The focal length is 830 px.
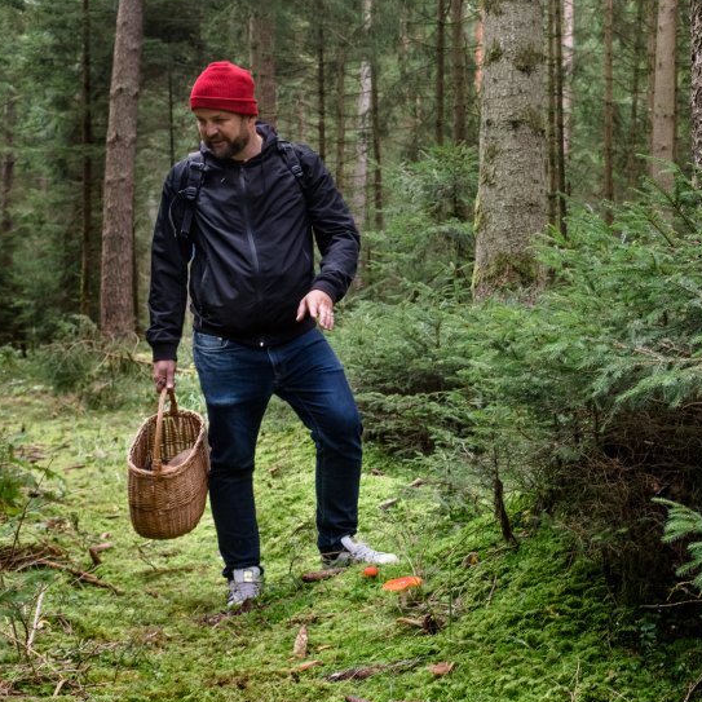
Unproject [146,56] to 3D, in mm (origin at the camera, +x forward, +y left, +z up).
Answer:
(18047, 4430, 6393)

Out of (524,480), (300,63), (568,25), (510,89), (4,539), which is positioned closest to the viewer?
(524,480)

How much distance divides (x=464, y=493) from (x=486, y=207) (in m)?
2.54

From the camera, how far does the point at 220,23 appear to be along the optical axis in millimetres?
16029

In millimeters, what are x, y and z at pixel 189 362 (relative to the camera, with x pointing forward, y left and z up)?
(11981, 2315, -166)

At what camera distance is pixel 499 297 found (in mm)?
5548

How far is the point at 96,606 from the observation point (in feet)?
13.4

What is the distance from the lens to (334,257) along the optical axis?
4143mm

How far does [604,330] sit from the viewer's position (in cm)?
263

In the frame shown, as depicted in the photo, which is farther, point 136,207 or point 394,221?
point 136,207

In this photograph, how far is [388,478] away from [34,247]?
1900cm

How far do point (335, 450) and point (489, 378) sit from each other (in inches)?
52.2

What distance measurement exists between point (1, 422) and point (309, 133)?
22.4 m

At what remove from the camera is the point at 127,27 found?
13088mm

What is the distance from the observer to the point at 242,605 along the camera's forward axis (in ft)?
13.5

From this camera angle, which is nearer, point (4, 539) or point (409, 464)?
point (4, 539)

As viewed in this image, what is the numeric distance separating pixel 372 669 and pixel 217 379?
1.64 metres

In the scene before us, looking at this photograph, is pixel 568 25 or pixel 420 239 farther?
pixel 568 25

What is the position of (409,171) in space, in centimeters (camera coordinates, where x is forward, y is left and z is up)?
(938, -66, 203)

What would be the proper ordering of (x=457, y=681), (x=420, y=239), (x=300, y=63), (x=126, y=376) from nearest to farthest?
(x=457, y=681), (x=420, y=239), (x=126, y=376), (x=300, y=63)

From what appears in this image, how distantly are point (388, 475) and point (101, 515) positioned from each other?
6.94 feet

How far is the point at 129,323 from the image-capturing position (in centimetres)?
1299

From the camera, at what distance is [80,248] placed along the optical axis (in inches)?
723
